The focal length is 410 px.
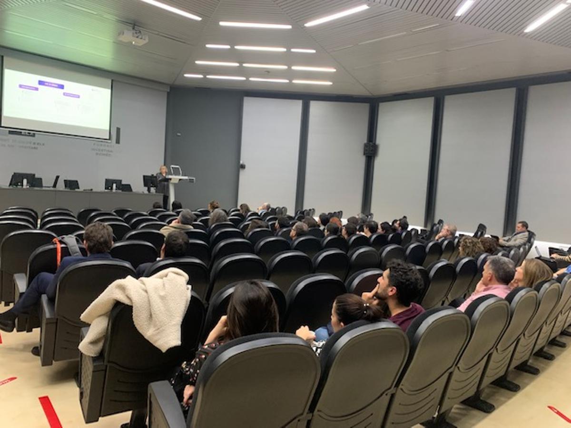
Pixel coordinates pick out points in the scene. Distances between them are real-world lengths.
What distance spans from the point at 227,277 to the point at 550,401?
8.56 feet

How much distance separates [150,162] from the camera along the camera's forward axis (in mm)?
14383

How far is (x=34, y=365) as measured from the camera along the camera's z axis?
3010mm

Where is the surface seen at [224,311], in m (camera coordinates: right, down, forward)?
(-0.33, 0.53, 2.22)

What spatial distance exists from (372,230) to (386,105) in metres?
8.73

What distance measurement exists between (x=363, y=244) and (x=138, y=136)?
10595 mm

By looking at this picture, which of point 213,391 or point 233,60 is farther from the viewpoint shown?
point 233,60

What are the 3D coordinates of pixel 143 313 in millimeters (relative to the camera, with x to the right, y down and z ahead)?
(-609, 427, 1783)

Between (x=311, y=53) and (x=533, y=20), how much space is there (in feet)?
15.9

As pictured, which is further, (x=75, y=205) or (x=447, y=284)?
(x=75, y=205)

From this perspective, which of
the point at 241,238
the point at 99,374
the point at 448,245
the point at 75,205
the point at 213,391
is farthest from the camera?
the point at 75,205

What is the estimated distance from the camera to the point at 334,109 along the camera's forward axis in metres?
15.0

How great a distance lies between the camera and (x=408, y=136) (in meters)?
13.9

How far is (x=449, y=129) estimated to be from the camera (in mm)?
12914

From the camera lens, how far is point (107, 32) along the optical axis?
31.0ft

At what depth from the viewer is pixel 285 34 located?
9078mm

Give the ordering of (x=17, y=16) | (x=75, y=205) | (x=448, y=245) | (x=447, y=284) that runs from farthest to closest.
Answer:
1. (x=75, y=205)
2. (x=17, y=16)
3. (x=448, y=245)
4. (x=447, y=284)

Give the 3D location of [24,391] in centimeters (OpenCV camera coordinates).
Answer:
(-166, 113, 264)

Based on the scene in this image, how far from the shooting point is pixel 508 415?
282cm

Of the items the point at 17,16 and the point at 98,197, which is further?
the point at 98,197

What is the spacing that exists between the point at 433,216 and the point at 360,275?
11.0 metres

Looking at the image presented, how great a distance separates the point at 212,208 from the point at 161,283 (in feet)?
24.6

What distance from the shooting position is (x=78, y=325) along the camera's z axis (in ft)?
8.81
